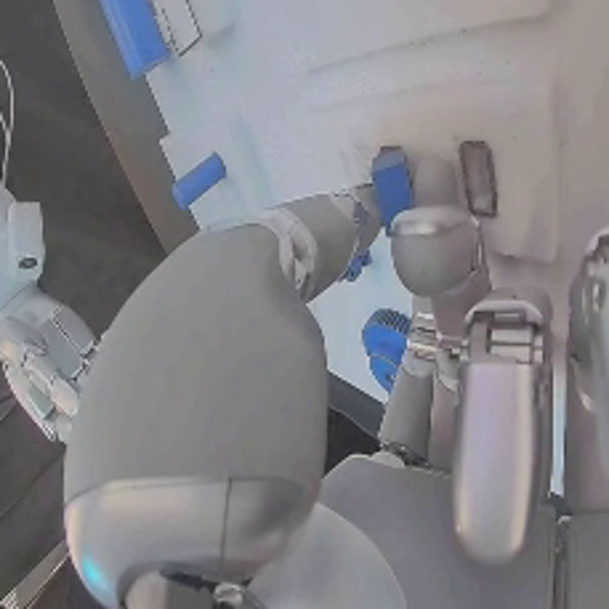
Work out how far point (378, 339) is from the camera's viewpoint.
21 cm
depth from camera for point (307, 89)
15 cm
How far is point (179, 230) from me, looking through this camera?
51 cm
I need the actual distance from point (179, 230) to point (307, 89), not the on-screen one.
41 cm
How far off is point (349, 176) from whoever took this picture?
16 cm
